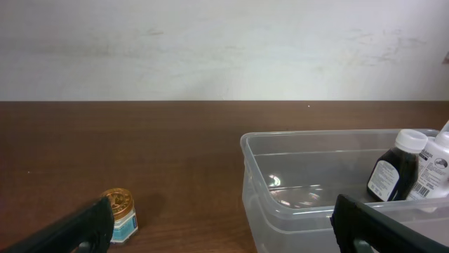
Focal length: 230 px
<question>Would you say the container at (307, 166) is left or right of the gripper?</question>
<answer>right</answer>
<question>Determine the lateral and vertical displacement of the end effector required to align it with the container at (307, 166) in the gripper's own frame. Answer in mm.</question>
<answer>right by 120 mm, down by 126 mm</answer>
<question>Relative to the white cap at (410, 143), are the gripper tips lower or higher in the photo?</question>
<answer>lower</answer>
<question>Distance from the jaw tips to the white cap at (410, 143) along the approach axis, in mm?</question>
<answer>178 mm</answer>
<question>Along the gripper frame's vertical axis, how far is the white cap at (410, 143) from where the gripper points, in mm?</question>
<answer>down by 72 mm</answer>
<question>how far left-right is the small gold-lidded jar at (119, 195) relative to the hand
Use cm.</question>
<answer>left by 11.6 cm</answer>
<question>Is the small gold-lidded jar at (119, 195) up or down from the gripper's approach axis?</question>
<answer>down</answer>
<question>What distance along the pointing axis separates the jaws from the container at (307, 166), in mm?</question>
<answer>202 mm</answer>
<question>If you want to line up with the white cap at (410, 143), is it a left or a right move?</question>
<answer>right</answer>
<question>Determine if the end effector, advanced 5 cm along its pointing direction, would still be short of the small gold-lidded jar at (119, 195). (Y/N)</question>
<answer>Y</answer>
